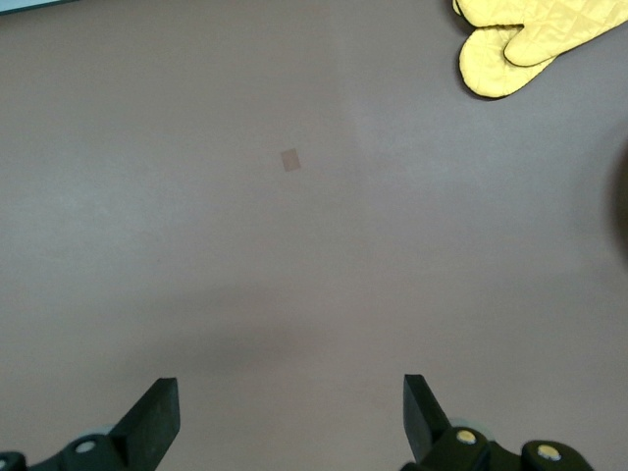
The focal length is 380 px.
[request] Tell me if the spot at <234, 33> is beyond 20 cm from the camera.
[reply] Yes
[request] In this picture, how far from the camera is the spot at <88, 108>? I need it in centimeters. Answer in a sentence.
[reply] It's 56.0 cm away.
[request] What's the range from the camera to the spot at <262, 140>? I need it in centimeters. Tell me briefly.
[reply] 55.2 cm from the camera.
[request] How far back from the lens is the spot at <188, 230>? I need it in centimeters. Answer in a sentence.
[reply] It's roughly 56.7 cm from the lens.
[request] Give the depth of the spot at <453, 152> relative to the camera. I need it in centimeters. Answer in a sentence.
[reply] It's roughly 54.0 cm from the lens.
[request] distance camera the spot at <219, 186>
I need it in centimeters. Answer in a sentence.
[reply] The spot at <219, 186> sits about 56.0 cm away.
